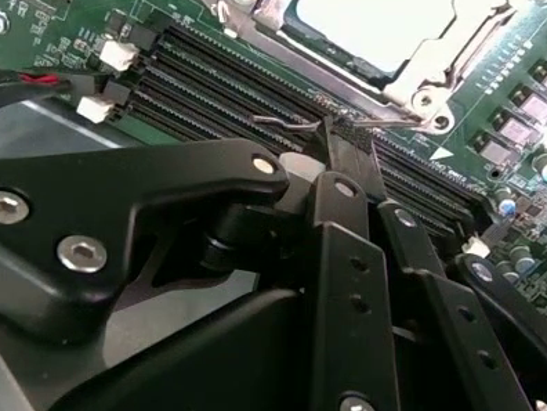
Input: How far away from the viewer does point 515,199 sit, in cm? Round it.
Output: 21
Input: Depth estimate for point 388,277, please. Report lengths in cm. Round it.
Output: 11
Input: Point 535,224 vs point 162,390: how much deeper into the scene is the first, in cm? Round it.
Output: 15
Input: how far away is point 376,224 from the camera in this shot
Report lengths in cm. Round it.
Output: 13
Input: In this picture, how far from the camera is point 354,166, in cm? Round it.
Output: 14
